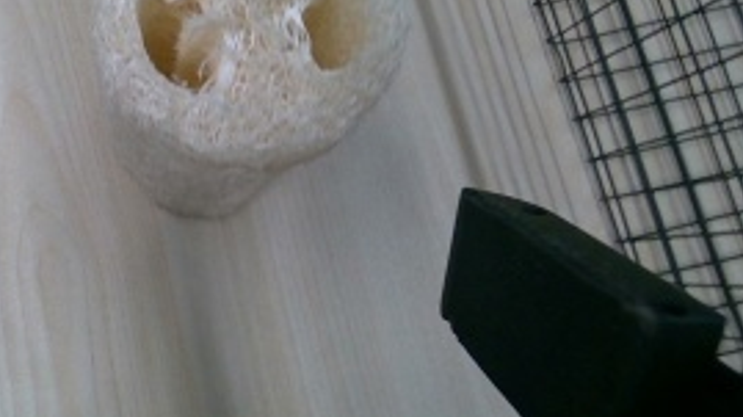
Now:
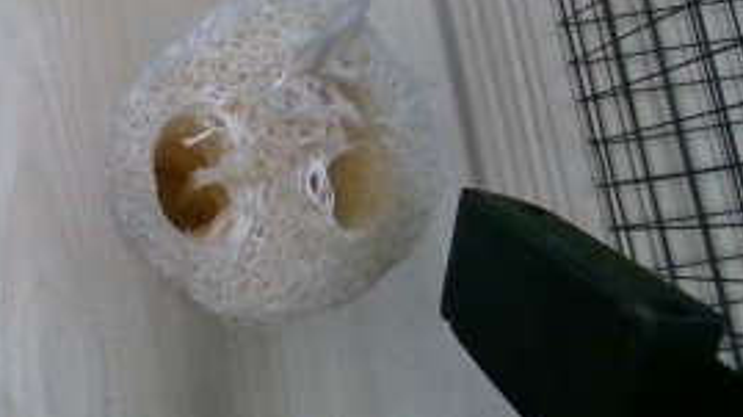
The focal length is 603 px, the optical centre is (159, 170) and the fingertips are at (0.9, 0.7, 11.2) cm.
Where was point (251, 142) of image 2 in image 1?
out of view
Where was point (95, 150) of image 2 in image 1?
[80, 78]
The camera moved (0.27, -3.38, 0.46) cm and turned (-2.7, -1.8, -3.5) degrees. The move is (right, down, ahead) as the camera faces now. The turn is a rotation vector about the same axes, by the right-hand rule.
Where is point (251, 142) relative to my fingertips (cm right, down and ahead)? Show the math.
Match in image 1: out of view, so can't triangulate
Depth by eye: about 10.8 cm
Right of the camera = (x - centre x) * depth / focal length = (251 - 159) * 10.8 / 603 = 1.6 cm
Down from the camera = (y - centre y) * depth / focal length = (142 - 170) * 10.8 / 603 = -0.5 cm
Offset = (right, down, depth) - fingertips = (1.6, -0.5, 10.8) - (0.9, 0.7, 11.2) = (0.7, -1.2, -0.4) cm
Would closing now pinch that exact spot? maybe
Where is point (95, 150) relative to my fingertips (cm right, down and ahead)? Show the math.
Match in image 1: (80, 78)
Lens distortion: small
With the camera's turn undone = (80, 78) rotated by (2.7, 1.8, 3.5) degrees = (105, 45)
Parallax in y = 45 - 150 = -105 px
Pixels from centre = 45 - 170 = -125 px
Depth = (focal length * move down - pixels from centre * move ahead) / parallax = (603 * (-3.38) - (-125) * 0.46) / (-105) = (-2038.14 - (-57.5)) / (-105) = -1980.64 / (-105) = 18.9 cm
Right of the camera = (x - centre x) * depth / focal length = (95 - 159) * 18.9 / 603 = -2.0 cm
Down from the camera = (y - centre y) * depth / focal length = (150 - 170) * 18.9 / 603 = -0.6 cm
Offset = (right, down, depth) - fingertips = (-2.0, -0.6, 18.9) - (0.9, 0.7, 11.2) = (-2.9, -1.3, 7.7) cm
Would closing now pinch that exact spot? no
